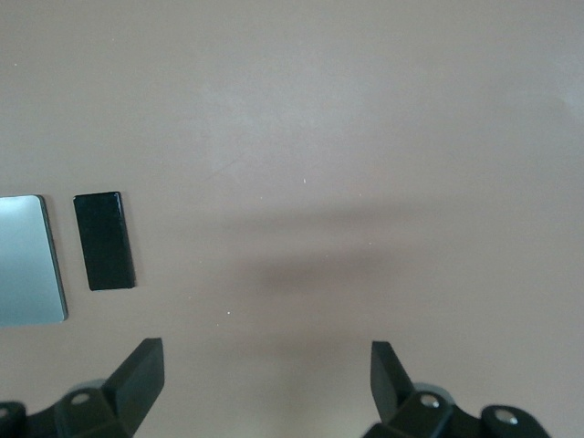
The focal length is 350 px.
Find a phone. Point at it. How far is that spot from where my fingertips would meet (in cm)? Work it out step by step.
Where the fingertips would meet: at (271, 348), depth ≈ 16.4 cm
Phone: at (98, 210), depth ≈ 55.0 cm
Forward = object depth − fingertip depth = 55.0 − 16.4 = 38.6 cm
Right of the fingertips ≈ -29.7 cm
Down from the fingertips ≈ -7.6 cm
Distance = √(forward² + right² + down²) = √(38.6² + (-29.7)² + (-7.6)²) = 49.3 cm
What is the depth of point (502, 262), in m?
0.570
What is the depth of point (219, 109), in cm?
53.2
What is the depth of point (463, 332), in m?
0.590
